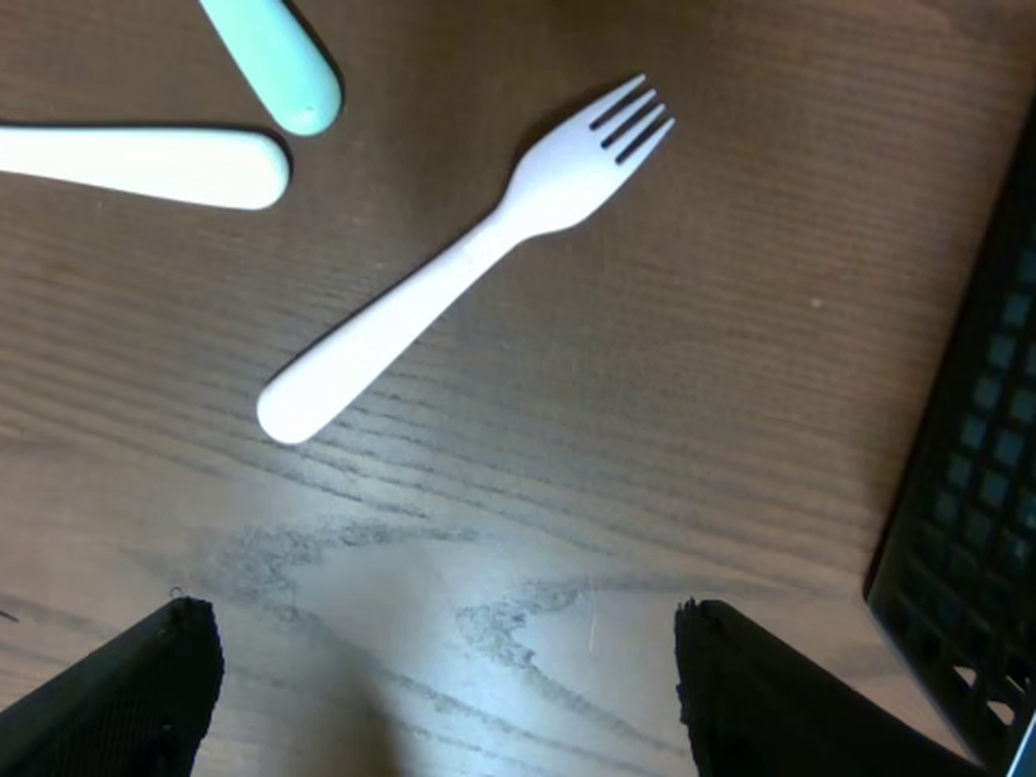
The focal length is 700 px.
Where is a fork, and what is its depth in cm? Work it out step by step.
Pixel: (585, 158)
Edge pixels: (268, 431), (655, 100)
Span in pixels = sqrt((655 - 268)**2 + (431 - 100)**2) = 509 px
Physical span ~ 15.9 cm
Distance = focal length * physical span / span in pixels = 700 * 15.9 / 509 = 21.9 cm
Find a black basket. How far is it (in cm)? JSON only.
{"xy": [998, 575], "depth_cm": 18.4}
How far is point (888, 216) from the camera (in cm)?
21.4
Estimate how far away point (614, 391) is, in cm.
23.0
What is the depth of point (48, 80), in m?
0.212
